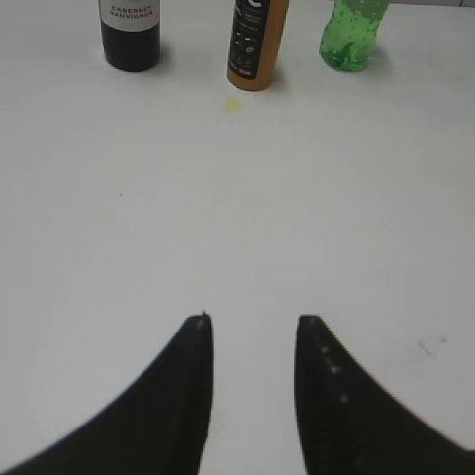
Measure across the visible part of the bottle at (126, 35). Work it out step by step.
True span ≈ 5.7 cm
Edge pixels: (102, 36), (158, 35)
Span in pixels = sqrt((158 - 102)^2 + (36 - 35)^2) = 56 px
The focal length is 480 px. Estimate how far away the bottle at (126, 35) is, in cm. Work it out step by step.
Distance from the camera = focal length * true span / span in pixels = 480 * 5.7 / 56 = 48.9 cm
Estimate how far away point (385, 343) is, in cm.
36.1
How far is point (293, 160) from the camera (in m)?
0.47
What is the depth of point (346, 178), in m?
0.46
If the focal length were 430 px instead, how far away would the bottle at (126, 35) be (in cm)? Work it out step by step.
Distance from the camera = focal length * true span / span in pixels = 430 * 5.7 / 56 = 43.8 cm
